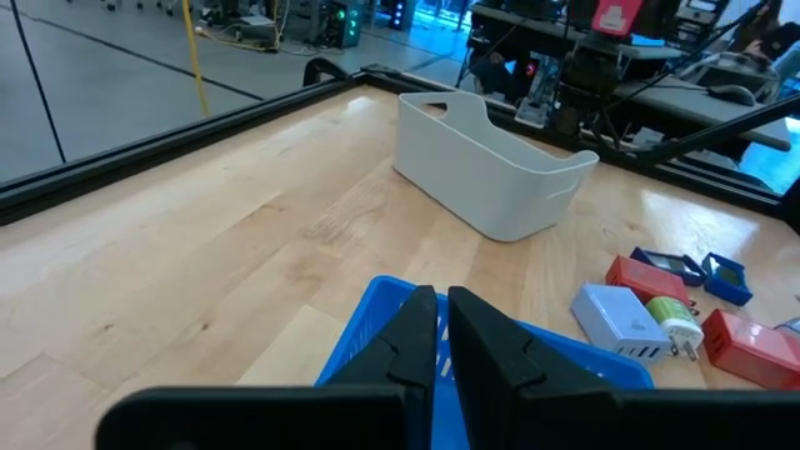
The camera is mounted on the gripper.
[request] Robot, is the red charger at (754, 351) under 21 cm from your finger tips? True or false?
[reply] False.
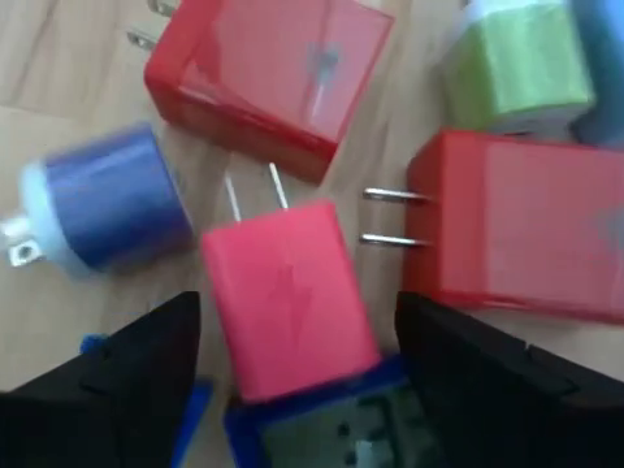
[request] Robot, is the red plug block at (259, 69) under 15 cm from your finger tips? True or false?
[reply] True.
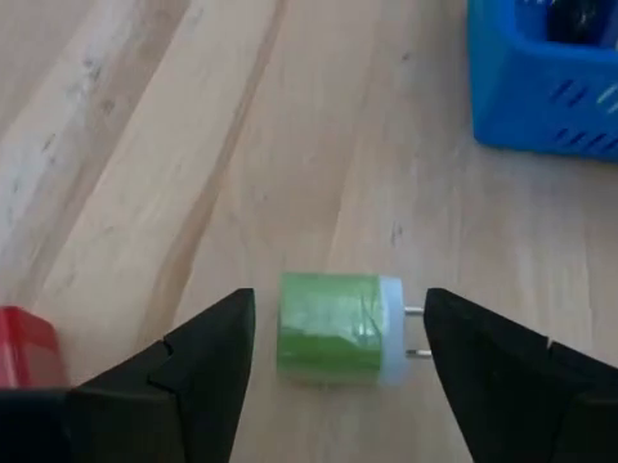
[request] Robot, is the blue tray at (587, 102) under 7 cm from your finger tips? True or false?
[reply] False.
